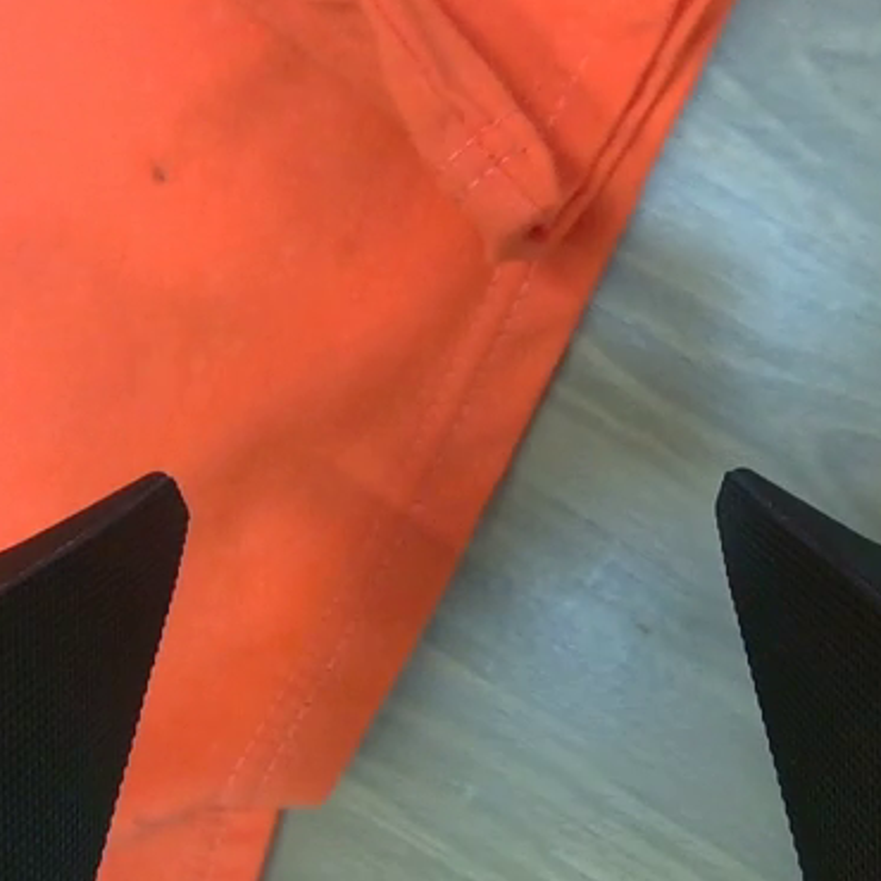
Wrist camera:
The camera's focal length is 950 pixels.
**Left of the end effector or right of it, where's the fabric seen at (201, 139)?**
I'd say left.

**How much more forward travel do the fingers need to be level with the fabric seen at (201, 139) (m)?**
Estimated 0.074m.

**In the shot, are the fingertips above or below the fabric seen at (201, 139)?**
In the shot, the fingertips are below the fabric seen at (201, 139).

